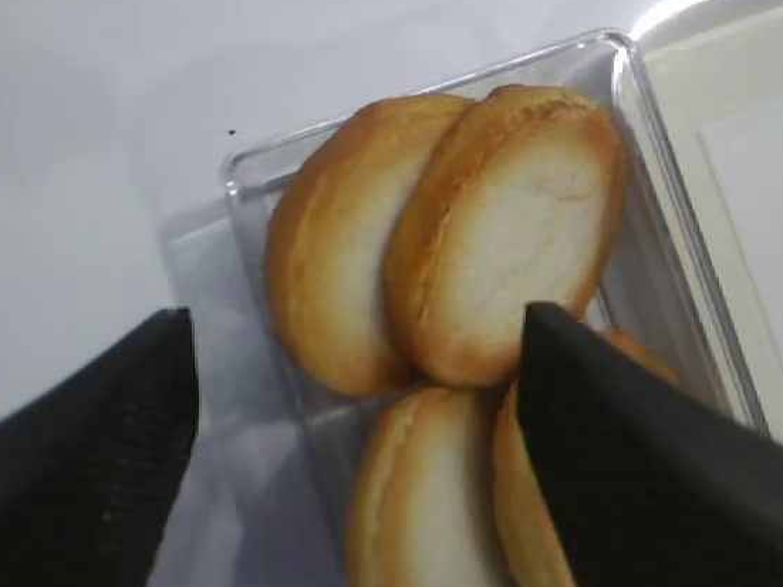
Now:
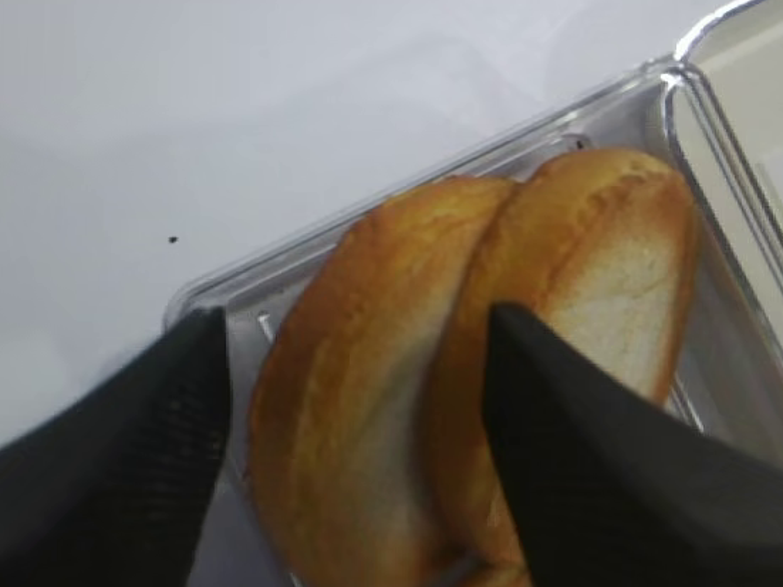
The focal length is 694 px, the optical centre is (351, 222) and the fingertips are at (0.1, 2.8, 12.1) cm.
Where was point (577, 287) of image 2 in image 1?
[505, 171]
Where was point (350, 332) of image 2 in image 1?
[341, 170]
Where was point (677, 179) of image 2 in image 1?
[602, 116]
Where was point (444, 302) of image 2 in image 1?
[412, 170]
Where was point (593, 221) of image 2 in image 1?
[520, 124]
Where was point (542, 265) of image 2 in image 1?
[480, 149]
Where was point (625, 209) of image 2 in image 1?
[549, 122]
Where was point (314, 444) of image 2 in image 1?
[309, 240]
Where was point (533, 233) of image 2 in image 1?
[479, 129]
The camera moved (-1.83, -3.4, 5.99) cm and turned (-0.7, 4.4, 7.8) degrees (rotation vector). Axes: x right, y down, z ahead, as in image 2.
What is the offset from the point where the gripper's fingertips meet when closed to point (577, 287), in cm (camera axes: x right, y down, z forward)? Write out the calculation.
Same point in image 1: (505, 171)
Lens distortion: small
Without the rotation = (505, 171) rotated by (0.7, -4.4, -7.8) degrees = (441, 147)
Shift in y = 147 - 287 = -140 px
Pixels from centre = 147 - 222 = -75 px
Depth = (focal length * move down - pixels from centre * move ahead) / shift = (694 * (-3.4) - (-75) * 5.99) / (-140) = (-2359.6 - (-449.25)) / (-140) = -1910.35 / (-140) = 13.6 cm
Right of the camera = (x - centre x) * depth / focal length = (577 - 351) * 13.6 / 694 = 4.4 cm
Down from the camera = (y - centre y) * depth / focal length = (287 - 222) * 13.6 / 694 = 1.3 cm
Offset = (right, down, depth) - fingertips = (4.4, 1.3, 13.6) - (0.1, 2.8, 12.1) = (4.3, -1.5, 1.5) cm
If I closed now, would that point be between the fingertips? no
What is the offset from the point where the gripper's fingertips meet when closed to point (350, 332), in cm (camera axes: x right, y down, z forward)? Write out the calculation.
Same point in image 1: (341, 170)
Lens distortion: small
Without the rotation = (341, 170) rotated by (0.7, -4.4, -7.8) degrees = (280, 167)
Shift in y = 167 - 332 = -165 px
Pixels from centre = 167 - 222 = -55 px
Depth = (focal length * move down - pixels from centre * move ahead) / shift = (694 * (-3.4) - (-55) * 5.99) / (-165) = (-2359.6 - (-329.45)) / (-165) = -2030.15 / (-165) = 12.3 cm
Right of the camera = (x - centre x) * depth / focal length = (350 - 351) * 12.3 / 694 = 0.0 cm
Down from the camera = (y - centre y) * depth / focal length = (332 - 222) * 12.3 / 694 = 1.9 cm
Offset = (right, down, depth) - fingertips = (0.0, 1.9, 12.3) - (0.1, 2.8, 12.1) = (-0.1, -0.9, 0.2) cm
If I closed now, would that point be between the fingertips? yes
